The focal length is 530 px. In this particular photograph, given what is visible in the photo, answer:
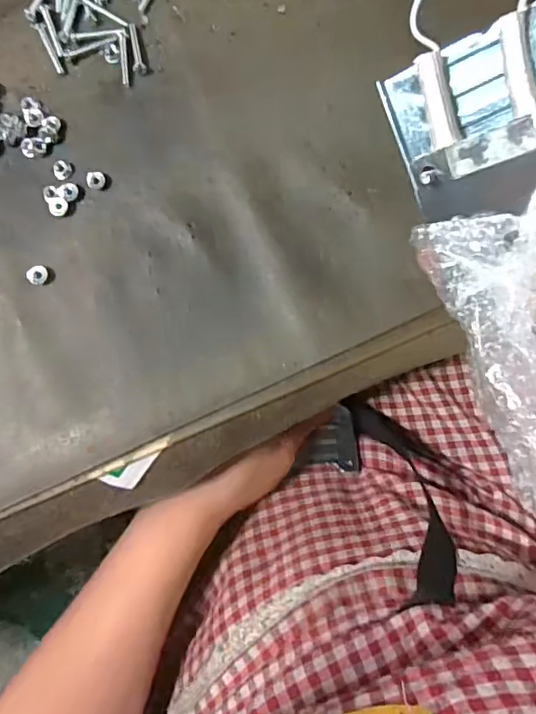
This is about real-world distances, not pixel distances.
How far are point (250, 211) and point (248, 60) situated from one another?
78 mm

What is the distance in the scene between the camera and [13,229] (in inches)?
10.41

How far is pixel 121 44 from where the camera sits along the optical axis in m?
0.266

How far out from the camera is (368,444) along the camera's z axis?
36.9 centimetres

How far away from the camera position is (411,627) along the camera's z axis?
0.249 meters

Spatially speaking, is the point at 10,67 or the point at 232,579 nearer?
the point at 10,67

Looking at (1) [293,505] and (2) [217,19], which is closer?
(2) [217,19]

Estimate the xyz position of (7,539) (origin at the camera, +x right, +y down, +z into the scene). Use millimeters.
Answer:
(-129, 90, 273)

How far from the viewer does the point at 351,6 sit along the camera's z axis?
264 mm

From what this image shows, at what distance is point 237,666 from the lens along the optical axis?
0.911 feet

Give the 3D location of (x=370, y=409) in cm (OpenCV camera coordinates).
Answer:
(7.2, 3.6, 37.0)

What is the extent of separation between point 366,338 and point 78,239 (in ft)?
0.490

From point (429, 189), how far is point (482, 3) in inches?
6.48

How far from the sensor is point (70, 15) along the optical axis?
10.54 inches

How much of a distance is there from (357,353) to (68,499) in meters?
0.157

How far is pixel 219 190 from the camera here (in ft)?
0.854

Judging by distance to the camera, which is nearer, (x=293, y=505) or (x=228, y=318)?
(x=228, y=318)

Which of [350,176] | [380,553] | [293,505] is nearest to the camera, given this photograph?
[350,176]

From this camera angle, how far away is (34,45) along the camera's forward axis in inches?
10.74

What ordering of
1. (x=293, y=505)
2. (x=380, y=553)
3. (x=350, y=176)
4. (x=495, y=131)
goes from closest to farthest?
(x=495, y=131) → (x=350, y=176) → (x=380, y=553) → (x=293, y=505)

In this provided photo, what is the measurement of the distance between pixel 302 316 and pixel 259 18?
0.154 metres

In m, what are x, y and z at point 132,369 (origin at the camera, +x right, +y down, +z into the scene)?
(-0.065, 0.006, 0.260)

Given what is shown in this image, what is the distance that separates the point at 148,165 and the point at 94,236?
4.4 centimetres
